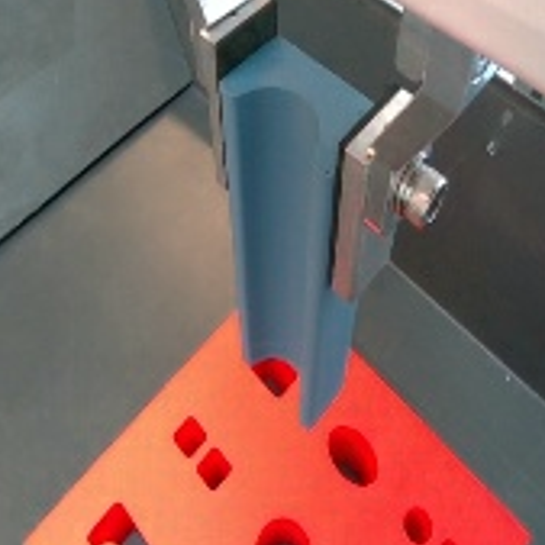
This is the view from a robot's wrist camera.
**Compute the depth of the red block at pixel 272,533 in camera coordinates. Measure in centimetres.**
about 32.7 cm

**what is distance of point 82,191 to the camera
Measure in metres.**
about 0.513 m

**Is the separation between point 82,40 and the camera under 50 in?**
yep

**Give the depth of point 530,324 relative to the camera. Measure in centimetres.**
about 38.3 cm

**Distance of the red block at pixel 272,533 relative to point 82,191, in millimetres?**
about 329 mm

